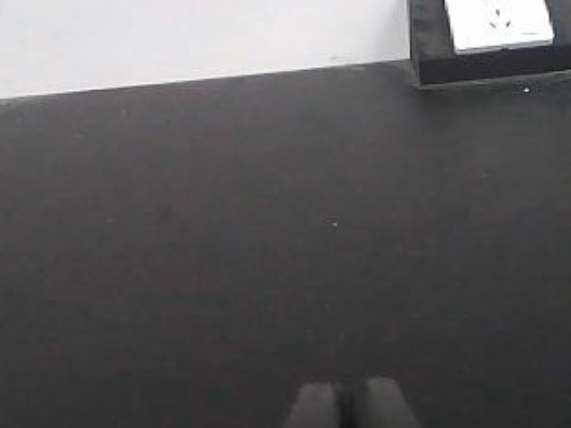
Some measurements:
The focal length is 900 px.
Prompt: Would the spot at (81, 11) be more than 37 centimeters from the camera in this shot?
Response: yep

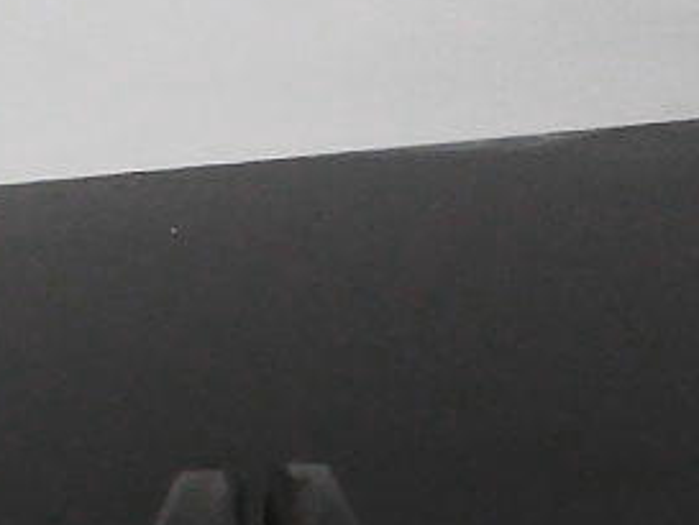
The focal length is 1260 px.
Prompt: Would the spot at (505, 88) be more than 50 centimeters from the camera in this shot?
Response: yep

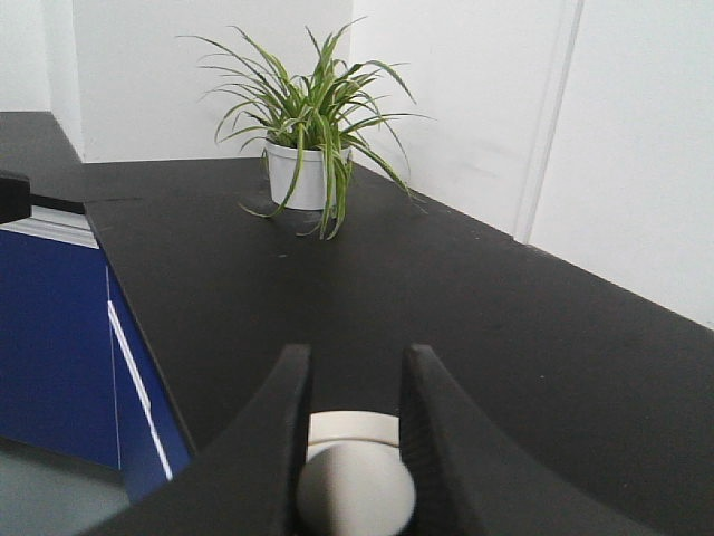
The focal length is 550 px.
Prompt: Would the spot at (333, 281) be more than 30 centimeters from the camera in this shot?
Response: yep

